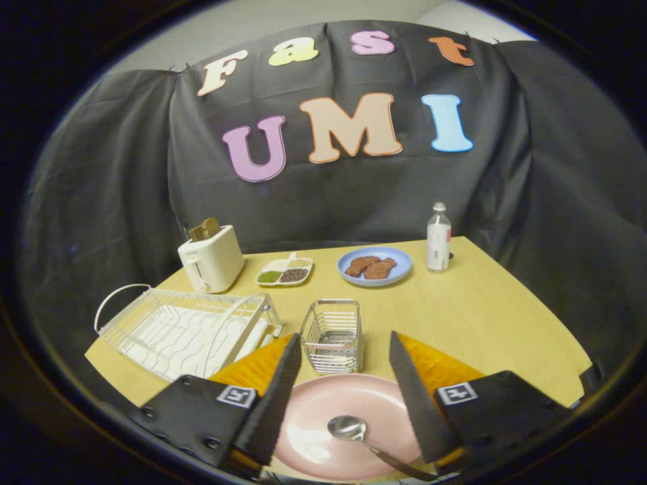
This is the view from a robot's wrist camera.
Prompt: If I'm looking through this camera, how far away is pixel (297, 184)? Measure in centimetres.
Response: Approximately 86.3 cm

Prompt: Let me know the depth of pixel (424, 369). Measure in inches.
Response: Approximately 3.2 in

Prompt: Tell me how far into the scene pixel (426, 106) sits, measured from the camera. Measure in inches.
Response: Approximately 25.2 in

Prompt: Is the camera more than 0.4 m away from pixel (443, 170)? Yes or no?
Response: Yes

